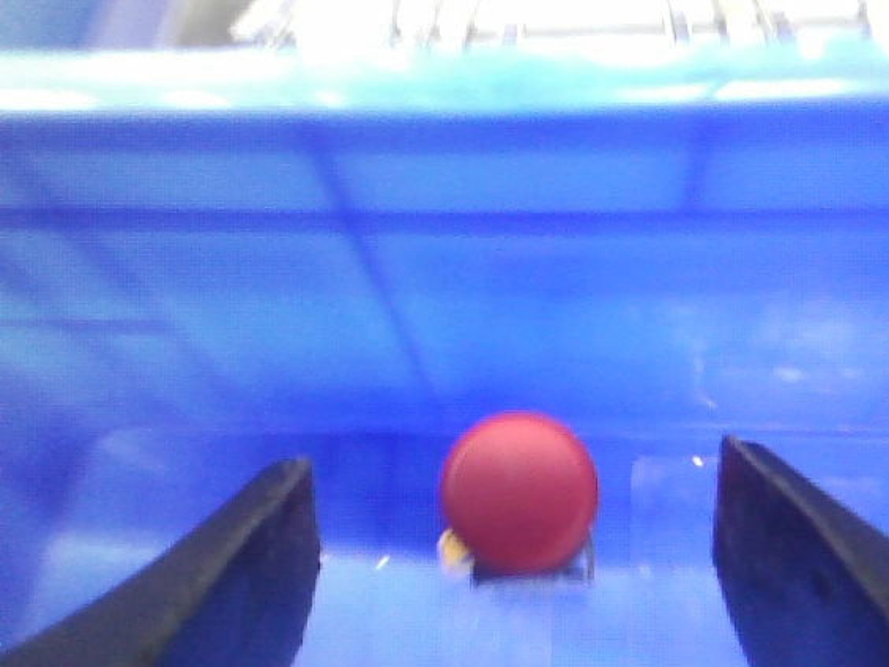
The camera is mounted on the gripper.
claw tip to the red button distance = 0.066m
